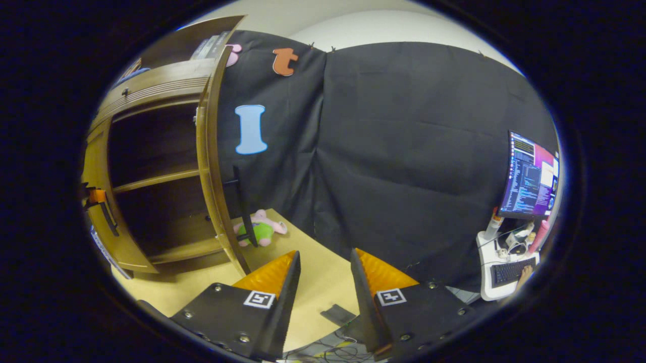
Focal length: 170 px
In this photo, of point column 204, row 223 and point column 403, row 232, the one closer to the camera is point column 204, row 223.
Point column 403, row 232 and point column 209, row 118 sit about 89.0 cm from each other.
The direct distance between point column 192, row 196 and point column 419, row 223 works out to 109.4 cm.
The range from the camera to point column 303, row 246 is 60.8 cm.
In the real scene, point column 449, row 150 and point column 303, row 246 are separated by 77.1 cm, point to point.
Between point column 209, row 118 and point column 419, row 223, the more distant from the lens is point column 419, row 223.
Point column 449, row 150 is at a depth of 51.9 cm.
